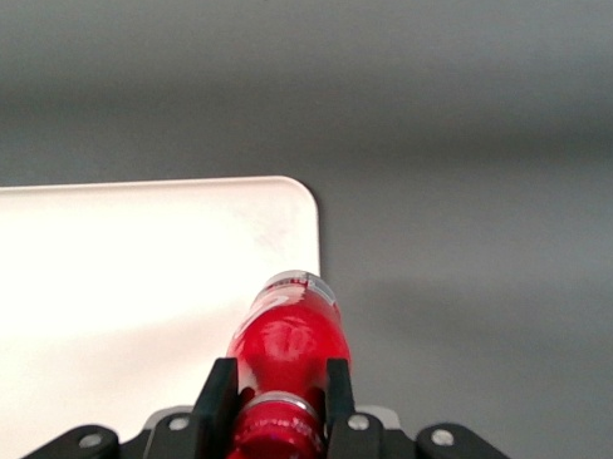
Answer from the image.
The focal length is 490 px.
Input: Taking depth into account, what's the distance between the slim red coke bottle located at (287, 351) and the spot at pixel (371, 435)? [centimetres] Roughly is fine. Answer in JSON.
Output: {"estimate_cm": 6}
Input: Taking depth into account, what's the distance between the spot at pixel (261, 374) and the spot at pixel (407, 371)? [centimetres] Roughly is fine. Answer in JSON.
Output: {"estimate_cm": 32}
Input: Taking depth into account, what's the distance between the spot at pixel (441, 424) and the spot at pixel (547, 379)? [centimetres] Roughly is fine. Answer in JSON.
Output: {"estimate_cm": 40}
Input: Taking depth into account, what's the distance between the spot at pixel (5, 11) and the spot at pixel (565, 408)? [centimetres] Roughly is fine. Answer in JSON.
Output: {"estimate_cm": 64}
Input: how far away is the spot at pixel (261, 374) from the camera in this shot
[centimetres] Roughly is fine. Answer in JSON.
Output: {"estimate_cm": 15}
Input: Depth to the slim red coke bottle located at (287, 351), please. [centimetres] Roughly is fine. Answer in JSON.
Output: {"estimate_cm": 16}
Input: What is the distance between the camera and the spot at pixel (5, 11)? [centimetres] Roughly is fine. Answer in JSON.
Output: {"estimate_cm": 45}
